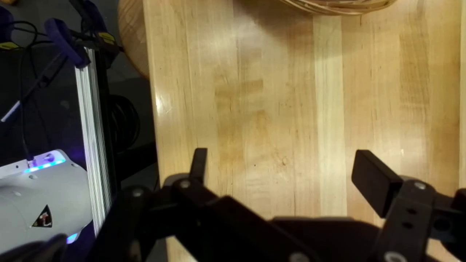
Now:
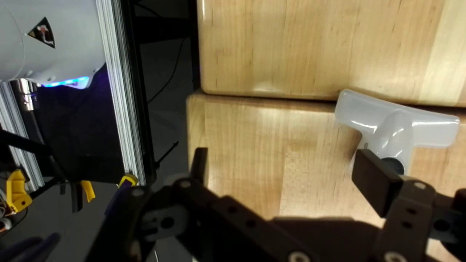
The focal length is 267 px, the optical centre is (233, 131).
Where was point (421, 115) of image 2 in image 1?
out of view
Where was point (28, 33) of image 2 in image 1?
[32, 225]
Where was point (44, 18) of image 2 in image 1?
[46, 206]
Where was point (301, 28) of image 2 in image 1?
hidden
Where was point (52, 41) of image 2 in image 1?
[50, 222]
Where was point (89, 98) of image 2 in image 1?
[76, 249]
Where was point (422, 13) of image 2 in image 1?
hidden
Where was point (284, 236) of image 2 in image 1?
on the gripper
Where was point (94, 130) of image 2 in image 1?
out of view
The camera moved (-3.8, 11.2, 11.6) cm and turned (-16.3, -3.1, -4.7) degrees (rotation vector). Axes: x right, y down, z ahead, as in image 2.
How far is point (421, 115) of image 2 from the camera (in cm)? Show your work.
Match in image 1: out of view, so can't triangulate
Estimated depth ≈ 19.2 cm
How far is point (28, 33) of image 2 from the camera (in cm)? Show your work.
Match in image 1: (32, 225)
Lens distortion: small
With the camera's turn undone = (32, 225) rotated by (16.3, 3.1, 4.7) degrees = (59, 129)
Shift in y = 129 − 33 = 96 px
Pixels from centre = 129 − 131 = -2 px
Depth = (focal length × move down − pixels from centre × move ahead) ÷ shift = (267 × 11.2 − (-2) × 11.6) ÷ 96 = (2990.4 − (-23.2)) ÷ 96 = 3013.6 ÷ 96 = 31.4 cm
